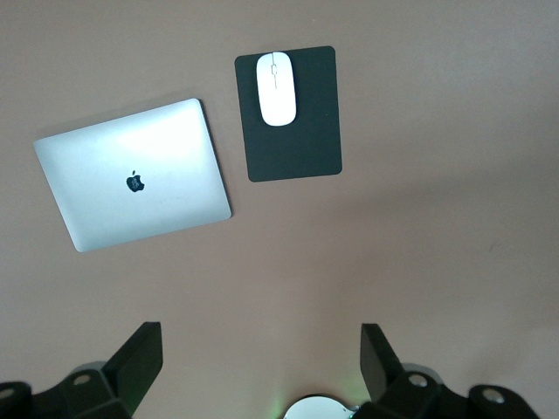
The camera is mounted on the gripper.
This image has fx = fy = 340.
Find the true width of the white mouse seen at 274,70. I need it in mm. 57
